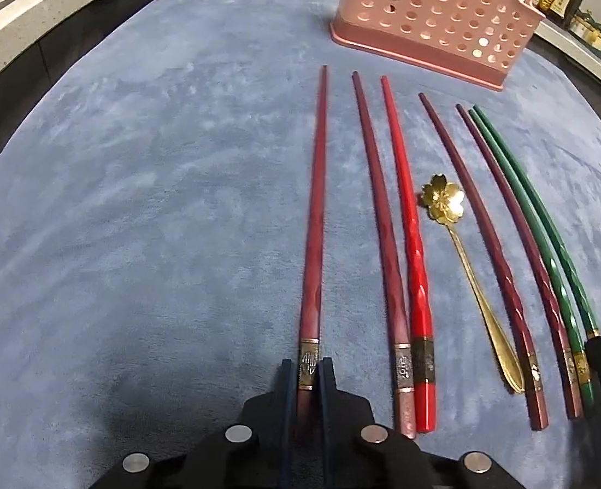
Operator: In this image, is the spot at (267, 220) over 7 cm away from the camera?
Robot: yep
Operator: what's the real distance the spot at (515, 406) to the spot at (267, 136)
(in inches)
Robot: 7.6 in
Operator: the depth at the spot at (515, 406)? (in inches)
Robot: 4.8 in
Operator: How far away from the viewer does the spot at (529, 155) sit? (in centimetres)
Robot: 22.9 cm
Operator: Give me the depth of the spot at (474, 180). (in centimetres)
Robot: 19.4 cm
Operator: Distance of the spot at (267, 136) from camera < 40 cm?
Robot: yep
